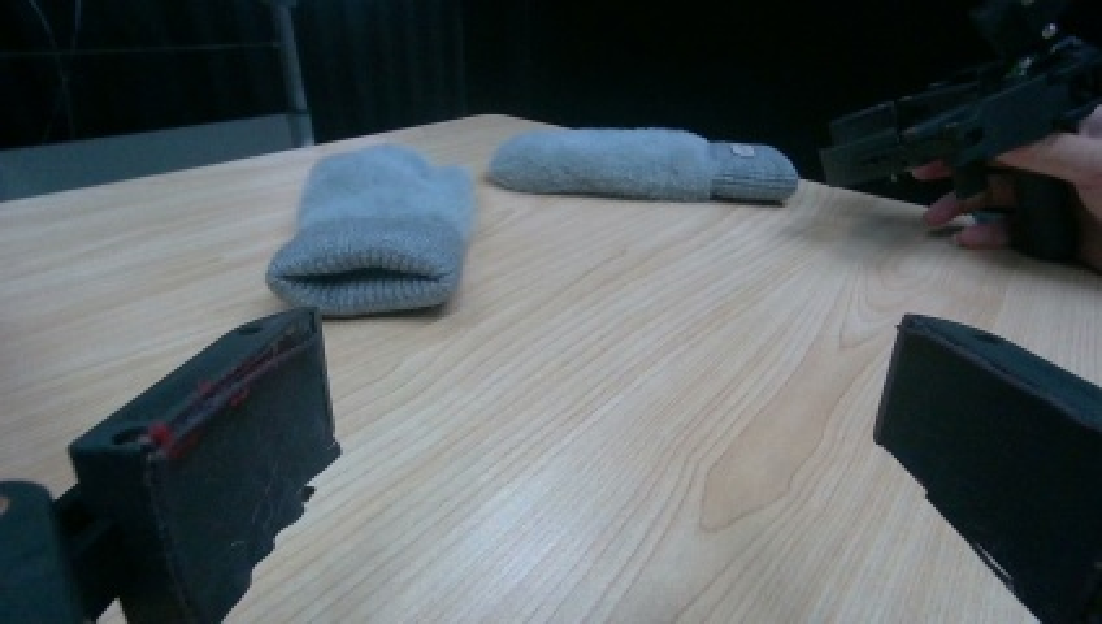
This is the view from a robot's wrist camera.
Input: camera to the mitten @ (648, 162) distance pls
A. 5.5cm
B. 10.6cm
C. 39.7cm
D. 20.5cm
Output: C. 39.7cm
